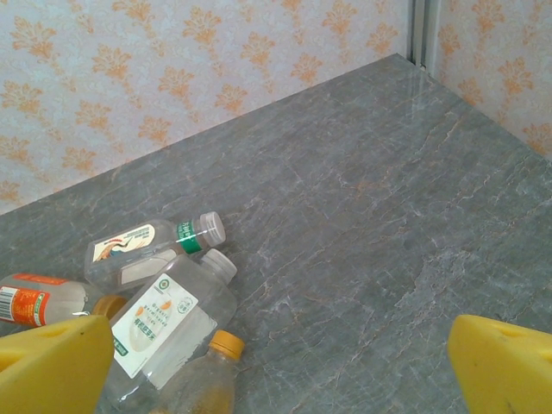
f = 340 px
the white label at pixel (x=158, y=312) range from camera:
332mm
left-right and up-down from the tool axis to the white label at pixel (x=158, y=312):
120mm to the left; 169mm down
